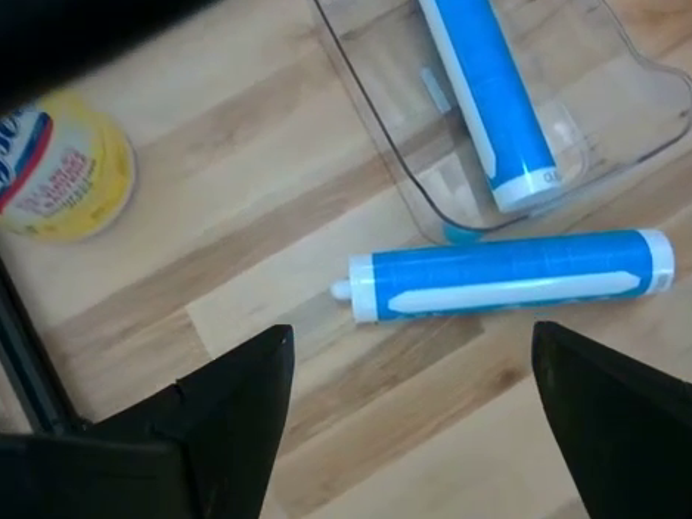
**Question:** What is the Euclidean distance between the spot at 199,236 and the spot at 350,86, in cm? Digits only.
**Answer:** 17.0

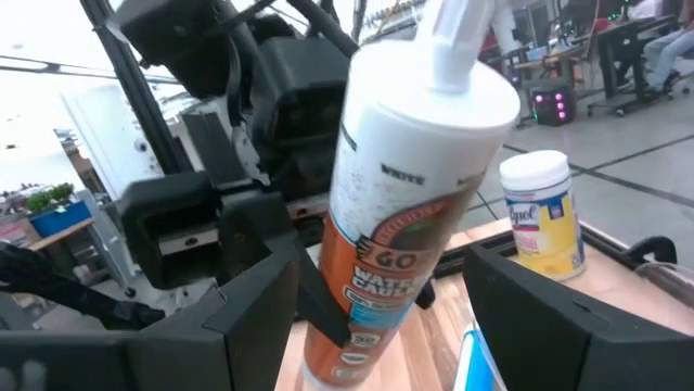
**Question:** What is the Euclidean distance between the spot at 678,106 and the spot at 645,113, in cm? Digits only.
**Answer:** 30.0

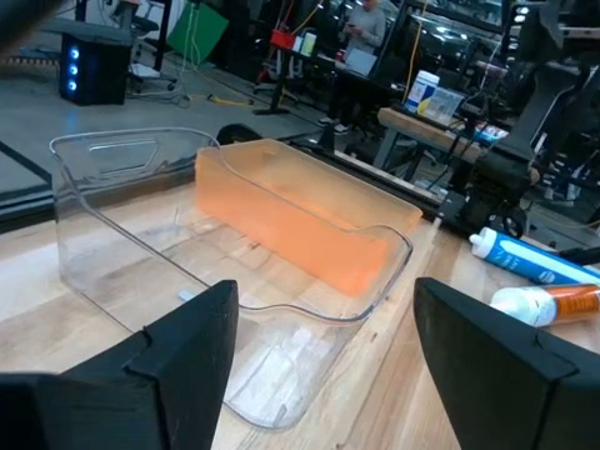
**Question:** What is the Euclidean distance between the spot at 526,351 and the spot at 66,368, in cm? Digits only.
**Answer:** 27.6

